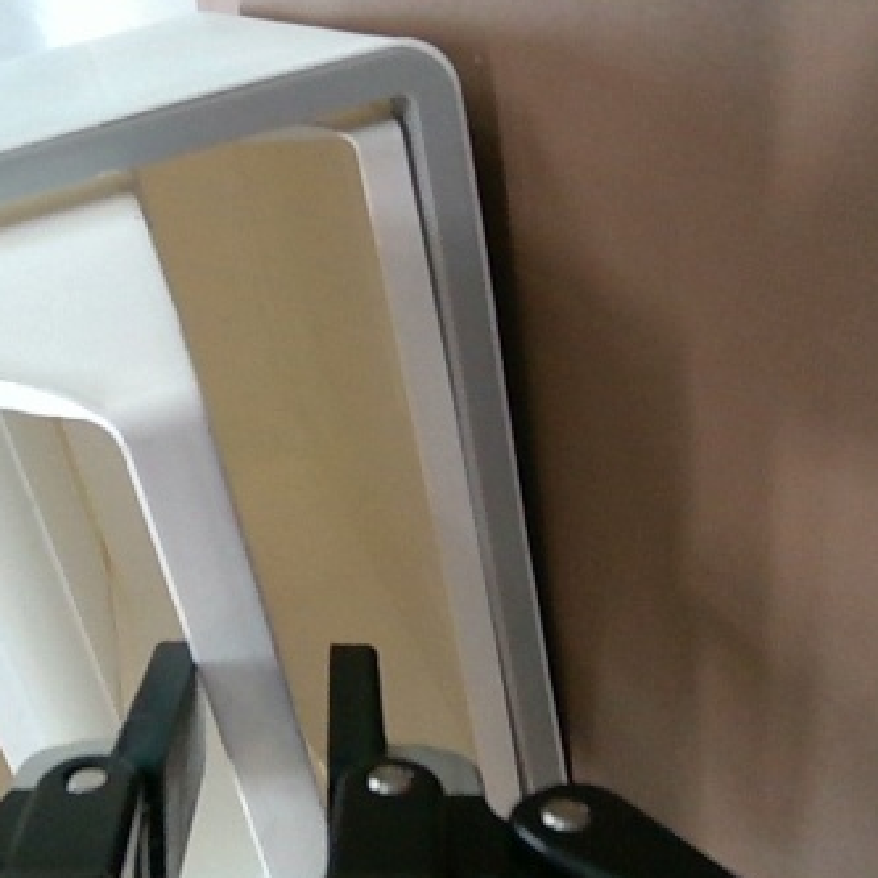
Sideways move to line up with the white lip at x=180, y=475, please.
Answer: Looks like 1.1 centimetres to the left.
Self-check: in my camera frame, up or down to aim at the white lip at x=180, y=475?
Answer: Up from the camera's view.
